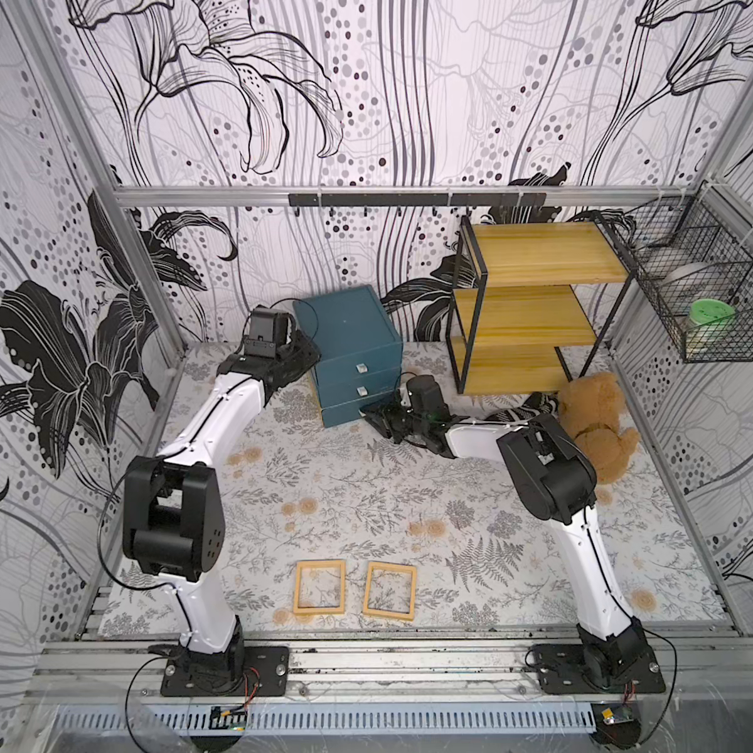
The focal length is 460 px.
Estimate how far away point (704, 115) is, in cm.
84.4
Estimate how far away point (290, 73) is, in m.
0.787
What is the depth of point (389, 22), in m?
0.737
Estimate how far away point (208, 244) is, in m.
1.040
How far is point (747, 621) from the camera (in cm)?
83.7
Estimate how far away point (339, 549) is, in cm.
88.7
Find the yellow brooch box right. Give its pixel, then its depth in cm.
(391, 588), 84.0 cm
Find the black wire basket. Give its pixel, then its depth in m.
(711, 279), 0.802 m
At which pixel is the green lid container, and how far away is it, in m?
(703, 311), 0.809 m
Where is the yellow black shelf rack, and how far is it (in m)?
(532, 305), 1.082 m
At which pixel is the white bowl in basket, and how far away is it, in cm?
(679, 271), 83.5 cm
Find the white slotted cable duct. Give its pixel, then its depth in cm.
(69, 720), 72.0 cm
